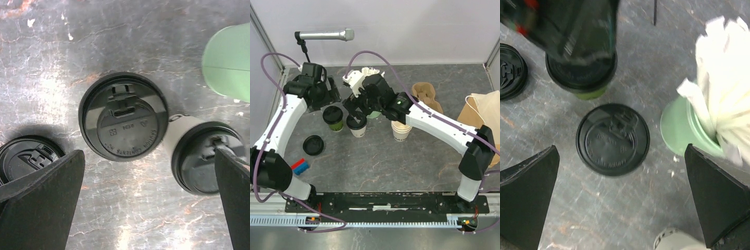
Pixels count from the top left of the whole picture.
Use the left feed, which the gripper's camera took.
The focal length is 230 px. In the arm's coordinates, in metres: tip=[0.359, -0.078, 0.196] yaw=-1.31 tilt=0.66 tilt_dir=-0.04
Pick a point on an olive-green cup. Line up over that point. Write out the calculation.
Olive-green cup: at (123, 123)
Spot straight below the gripper: (132, 126)
Error right in the picture ≈ -0.008 m
Error up in the picture ≈ 0.003 m
Picture right, in the arm's axes = (cos(yaw), sin(yaw)) = (cos(-1.31), sin(-1.31)) = (0.258, -0.966)
Picture up, in the arm's axes = (-sin(yaw), cos(yaw)) = (0.966, 0.258)
Move = error right × picture right + error up × picture up = -0.008 × (0.258, -0.966) + 0.003 × (0.966, 0.258) = (0.001, 0.009) m
Goal = tip + move = (0.359, -0.078) + (0.001, 0.009) = (0.360, -0.069) m
Distance to move = √(0.001² + 0.009²) = 0.009 m
Lined up before the move (within 0.02 m)? 0.009 < 0.02, so yes
